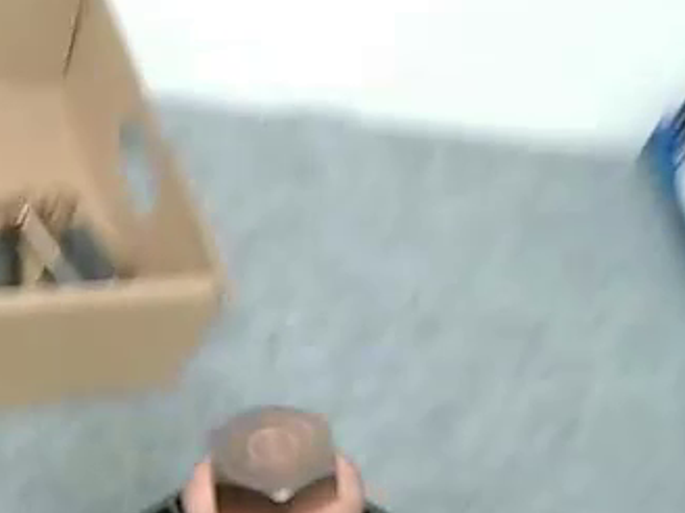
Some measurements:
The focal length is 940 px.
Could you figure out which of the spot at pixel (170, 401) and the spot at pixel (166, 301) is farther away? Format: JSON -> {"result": "spot at pixel (170, 401)"}
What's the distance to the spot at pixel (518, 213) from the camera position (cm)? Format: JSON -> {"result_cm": 58.9}
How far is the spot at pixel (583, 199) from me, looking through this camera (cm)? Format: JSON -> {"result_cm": 63.0}
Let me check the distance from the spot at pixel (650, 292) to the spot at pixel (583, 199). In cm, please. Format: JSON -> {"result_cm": 7.9}
